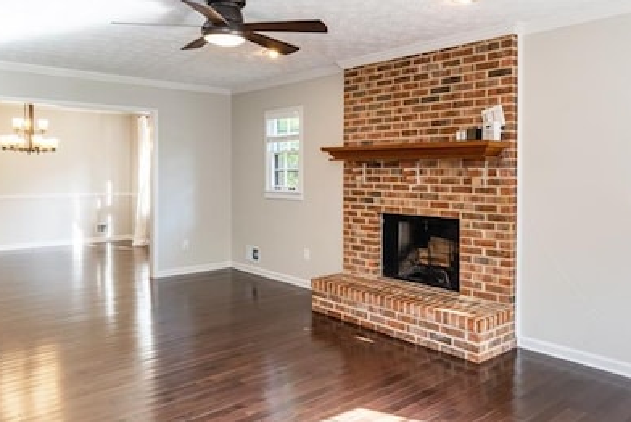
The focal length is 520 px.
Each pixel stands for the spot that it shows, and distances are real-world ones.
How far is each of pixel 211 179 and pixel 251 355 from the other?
3.64 m

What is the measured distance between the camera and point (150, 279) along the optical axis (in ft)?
21.6

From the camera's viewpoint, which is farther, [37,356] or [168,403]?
[37,356]

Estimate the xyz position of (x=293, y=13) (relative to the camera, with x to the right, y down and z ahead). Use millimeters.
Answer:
(-155, -1403, 3611)

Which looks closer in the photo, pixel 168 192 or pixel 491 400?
pixel 491 400

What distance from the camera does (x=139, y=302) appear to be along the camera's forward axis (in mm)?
5538

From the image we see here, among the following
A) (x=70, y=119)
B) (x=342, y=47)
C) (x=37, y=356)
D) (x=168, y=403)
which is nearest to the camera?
(x=168, y=403)

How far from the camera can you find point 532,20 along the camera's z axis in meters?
3.86

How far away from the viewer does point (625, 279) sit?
361 centimetres

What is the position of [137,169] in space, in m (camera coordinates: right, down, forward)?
(-3.54, -0.83, 10.29)

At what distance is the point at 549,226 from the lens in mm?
4013

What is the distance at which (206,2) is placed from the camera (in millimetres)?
3193

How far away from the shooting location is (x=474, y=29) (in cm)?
413

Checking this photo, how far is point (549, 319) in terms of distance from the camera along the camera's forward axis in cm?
406

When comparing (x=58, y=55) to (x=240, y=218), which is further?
(x=240, y=218)

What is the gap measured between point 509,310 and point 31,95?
5.20 meters

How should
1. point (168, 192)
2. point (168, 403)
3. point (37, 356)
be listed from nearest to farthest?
point (168, 403) → point (37, 356) → point (168, 192)

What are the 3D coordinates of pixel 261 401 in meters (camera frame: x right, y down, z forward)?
(-0.33, 1.14, 3.22)

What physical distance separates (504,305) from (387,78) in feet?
7.72

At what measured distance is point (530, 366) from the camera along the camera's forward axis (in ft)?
12.5

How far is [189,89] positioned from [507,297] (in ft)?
15.4

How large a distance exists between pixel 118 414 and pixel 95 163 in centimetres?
789

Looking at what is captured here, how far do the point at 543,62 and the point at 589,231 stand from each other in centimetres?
132
